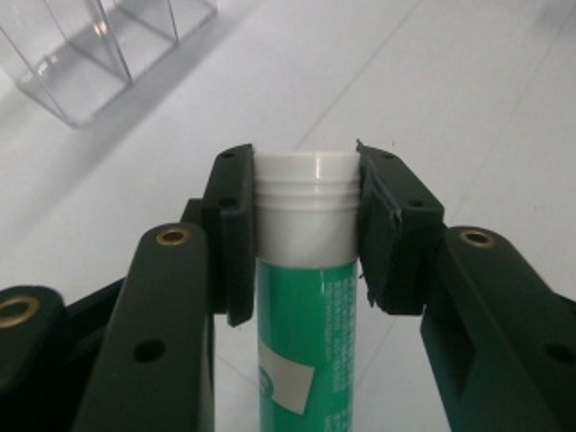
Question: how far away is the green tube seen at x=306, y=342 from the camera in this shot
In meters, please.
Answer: Maybe 0.085 meters.

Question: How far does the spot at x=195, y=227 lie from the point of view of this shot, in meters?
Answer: Somewhere near 0.080 meters.

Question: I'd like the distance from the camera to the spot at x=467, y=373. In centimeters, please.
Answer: About 6.9 centimeters.

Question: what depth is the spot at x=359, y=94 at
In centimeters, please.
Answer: It's about 24.1 centimeters away.

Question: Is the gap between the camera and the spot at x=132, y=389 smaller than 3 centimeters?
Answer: no

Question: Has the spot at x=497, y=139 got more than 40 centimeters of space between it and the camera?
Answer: no

